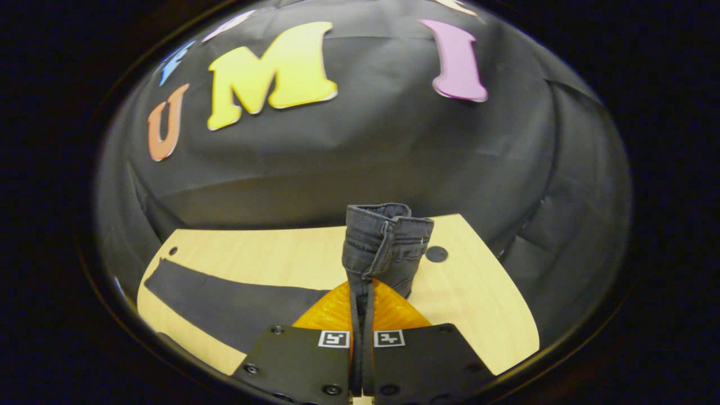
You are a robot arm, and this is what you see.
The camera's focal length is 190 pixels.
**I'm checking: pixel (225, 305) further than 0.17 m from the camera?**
yes

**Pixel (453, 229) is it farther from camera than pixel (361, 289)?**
yes

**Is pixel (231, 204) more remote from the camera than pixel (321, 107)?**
yes

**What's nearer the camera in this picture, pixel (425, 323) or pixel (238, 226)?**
pixel (425, 323)

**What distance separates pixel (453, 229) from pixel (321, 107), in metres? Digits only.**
0.512

